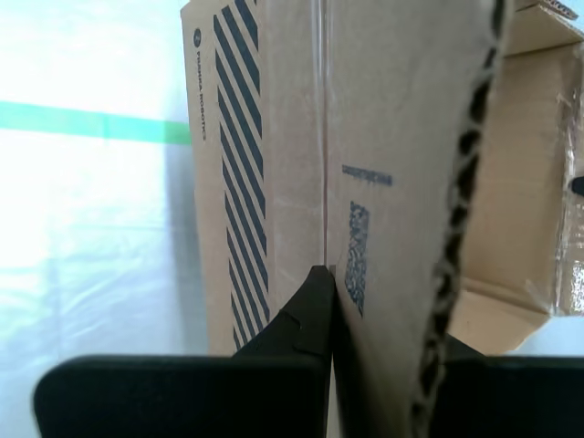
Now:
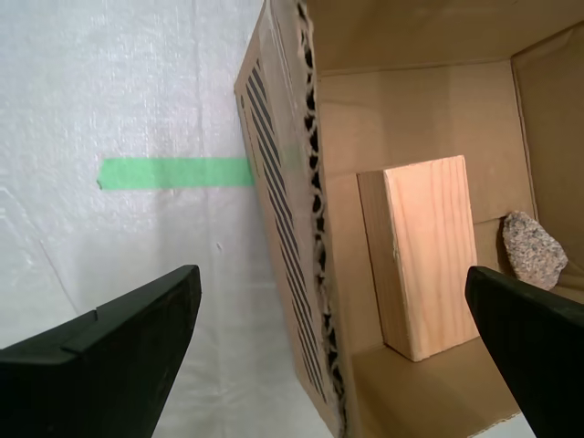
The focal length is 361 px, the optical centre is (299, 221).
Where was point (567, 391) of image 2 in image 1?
on the gripper
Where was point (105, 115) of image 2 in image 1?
out of view
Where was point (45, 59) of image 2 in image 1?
out of view
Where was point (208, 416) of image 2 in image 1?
hidden
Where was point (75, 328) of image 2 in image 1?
on the gripper
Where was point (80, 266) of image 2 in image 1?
out of view
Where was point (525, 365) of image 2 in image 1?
on the gripper
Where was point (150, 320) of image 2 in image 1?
on the gripper
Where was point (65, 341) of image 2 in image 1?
on the gripper
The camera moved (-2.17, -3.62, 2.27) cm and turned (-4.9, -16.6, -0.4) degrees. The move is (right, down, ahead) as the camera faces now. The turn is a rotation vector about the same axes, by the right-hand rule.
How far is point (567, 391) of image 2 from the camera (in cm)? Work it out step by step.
In image 1: it moves with the camera, so can't triangulate
Depth by eye: about 7.1 cm
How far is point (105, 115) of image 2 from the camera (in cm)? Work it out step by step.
In image 1: out of view, so can't triangulate
Depth by eye: about 20.7 cm
